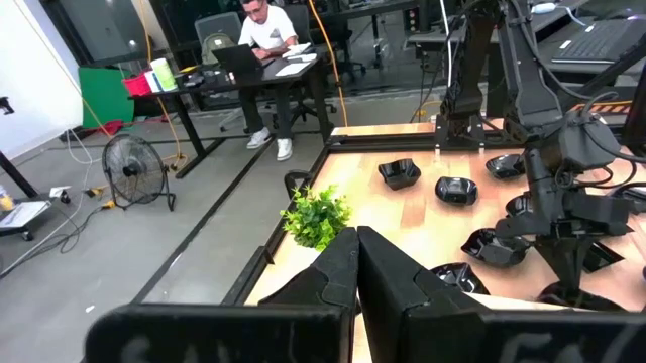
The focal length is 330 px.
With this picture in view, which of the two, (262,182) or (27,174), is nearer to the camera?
(262,182)

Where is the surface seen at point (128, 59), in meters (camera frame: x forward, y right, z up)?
(3.660, -2.231, 1.417)

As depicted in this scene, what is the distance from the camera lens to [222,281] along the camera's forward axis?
1.62 metres

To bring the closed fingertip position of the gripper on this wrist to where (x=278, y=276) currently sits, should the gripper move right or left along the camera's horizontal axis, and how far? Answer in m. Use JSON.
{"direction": "left", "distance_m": 0.100}

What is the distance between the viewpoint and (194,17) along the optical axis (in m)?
3.46

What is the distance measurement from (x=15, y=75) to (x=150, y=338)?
4682 mm

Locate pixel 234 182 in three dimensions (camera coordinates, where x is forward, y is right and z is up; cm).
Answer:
(240.2, -67.0, 2.3)

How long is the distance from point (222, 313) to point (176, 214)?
7.896 ft

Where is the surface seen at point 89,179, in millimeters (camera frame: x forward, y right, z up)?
(2969, -2171, 47)

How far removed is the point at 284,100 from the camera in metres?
2.38

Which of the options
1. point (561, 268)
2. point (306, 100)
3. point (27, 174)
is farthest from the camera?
point (27, 174)

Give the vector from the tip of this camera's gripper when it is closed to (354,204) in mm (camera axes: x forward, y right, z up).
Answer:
(651, 57, -25)

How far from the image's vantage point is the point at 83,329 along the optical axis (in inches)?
59.98

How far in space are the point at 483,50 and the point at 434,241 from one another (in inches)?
15.54

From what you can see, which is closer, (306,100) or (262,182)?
(262,182)

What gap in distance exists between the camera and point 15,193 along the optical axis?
9.023 ft

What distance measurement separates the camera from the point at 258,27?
242.0 cm

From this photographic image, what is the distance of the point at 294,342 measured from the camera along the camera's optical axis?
3.5 centimetres

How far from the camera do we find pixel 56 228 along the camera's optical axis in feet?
7.73

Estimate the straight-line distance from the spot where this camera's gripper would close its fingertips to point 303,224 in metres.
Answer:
0.45

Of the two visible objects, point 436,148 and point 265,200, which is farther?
point 265,200

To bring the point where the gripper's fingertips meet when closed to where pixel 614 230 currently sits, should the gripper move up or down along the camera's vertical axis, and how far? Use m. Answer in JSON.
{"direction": "down", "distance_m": 0.044}

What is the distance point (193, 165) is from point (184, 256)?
1141 millimetres

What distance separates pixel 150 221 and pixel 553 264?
90.83 inches

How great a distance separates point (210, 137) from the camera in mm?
3227

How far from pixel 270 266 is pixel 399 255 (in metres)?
0.59

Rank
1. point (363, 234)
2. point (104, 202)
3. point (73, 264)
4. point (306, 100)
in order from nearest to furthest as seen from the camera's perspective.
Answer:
point (363, 234) → point (73, 264) → point (104, 202) → point (306, 100)
